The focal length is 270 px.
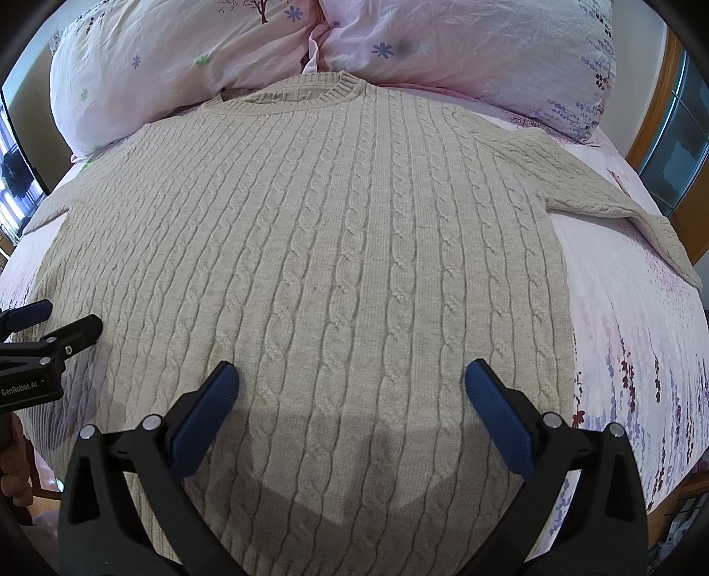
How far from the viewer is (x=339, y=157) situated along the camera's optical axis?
18.2cm

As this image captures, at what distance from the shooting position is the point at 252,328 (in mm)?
122

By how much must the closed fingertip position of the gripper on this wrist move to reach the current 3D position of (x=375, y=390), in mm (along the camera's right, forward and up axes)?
(8, -18, -6)

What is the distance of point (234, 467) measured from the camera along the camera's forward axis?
92 mm

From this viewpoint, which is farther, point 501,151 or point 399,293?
point 501,151

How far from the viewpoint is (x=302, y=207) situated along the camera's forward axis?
15.7 cm

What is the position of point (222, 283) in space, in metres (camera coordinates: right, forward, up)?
(-0.069, 0.132, 0.004)

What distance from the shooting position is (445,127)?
208mm

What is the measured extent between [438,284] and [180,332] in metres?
0.14

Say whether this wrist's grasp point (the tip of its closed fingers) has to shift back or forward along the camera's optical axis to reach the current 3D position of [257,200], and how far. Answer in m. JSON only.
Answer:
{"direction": "forward", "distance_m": 0.031}

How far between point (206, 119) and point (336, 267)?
0.26 metres

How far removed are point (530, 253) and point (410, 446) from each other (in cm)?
13.1

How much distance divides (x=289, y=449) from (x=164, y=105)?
0.47 metres

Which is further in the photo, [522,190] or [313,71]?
[313,71]

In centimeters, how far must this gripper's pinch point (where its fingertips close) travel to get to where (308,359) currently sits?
2.6

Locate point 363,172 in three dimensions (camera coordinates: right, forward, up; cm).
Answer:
(0.6, 17.4, 8.2)

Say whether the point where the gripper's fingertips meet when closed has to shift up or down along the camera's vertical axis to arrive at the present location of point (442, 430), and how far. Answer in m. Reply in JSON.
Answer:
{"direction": "down", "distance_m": 0.024}

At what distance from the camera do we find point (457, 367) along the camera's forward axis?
116mm

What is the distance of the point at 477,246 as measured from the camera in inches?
5.71

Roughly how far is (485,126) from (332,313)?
0.792ft

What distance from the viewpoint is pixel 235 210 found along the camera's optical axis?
15.6 cm

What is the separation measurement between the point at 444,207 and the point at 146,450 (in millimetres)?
188

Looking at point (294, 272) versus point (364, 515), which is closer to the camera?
point (364, 515)

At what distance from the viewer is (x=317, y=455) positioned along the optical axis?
0.319 ft

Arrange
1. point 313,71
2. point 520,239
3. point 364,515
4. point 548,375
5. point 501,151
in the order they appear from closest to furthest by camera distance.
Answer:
1. point 364,515
2. point 548,375
3. point 520,239
4. point 501,151
5. point 313,71

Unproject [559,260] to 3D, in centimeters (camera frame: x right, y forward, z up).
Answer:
(13.4, 14.1, 2.0)

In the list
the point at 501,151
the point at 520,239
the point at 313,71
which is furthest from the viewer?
the point at 313,71
